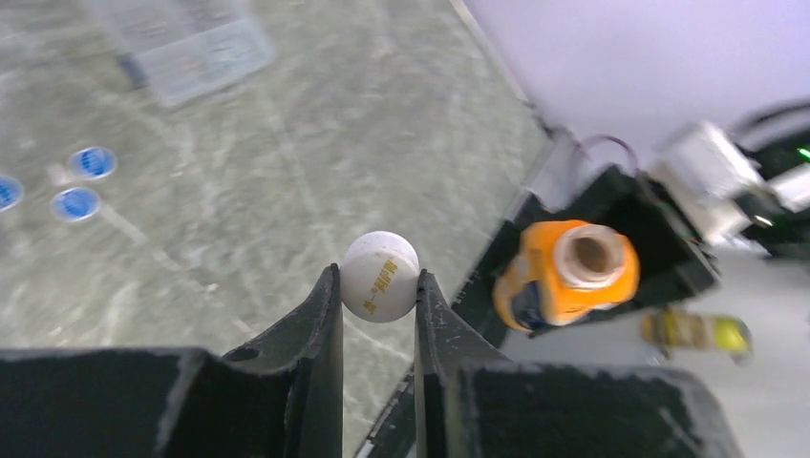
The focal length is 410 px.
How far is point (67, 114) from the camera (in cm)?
37.6
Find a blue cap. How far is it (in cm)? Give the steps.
Position in the image: (76, 202)
Endpoints: (70, 188), (81, 220)
Apparent span = sqrt((81 - 70)^2 + (220 - 188)^2) = 34 px
Real span: about 3.0 cm
Distance = focal length * real span / apparent span = 410 * 3.0 / 34 = 36.2 cm
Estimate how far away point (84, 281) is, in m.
0.367
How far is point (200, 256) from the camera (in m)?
0.423
